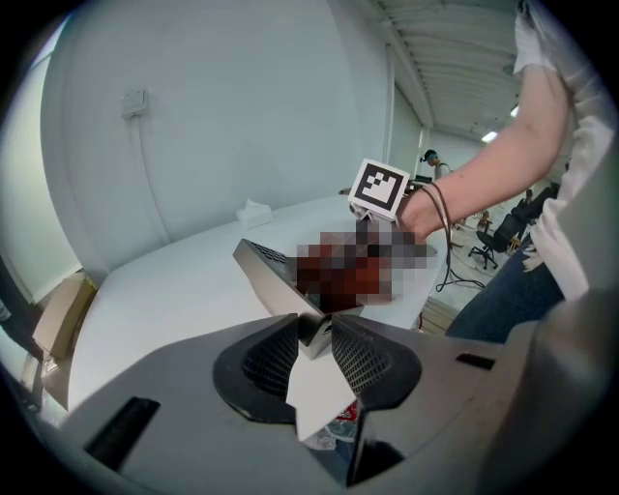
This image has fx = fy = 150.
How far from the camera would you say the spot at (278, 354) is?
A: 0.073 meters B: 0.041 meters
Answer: A
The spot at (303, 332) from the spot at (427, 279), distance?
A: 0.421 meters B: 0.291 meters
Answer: B
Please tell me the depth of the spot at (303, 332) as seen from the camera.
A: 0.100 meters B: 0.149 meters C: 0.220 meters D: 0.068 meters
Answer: A
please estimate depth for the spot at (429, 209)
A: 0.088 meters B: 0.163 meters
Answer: B
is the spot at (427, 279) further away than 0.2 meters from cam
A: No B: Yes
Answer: B
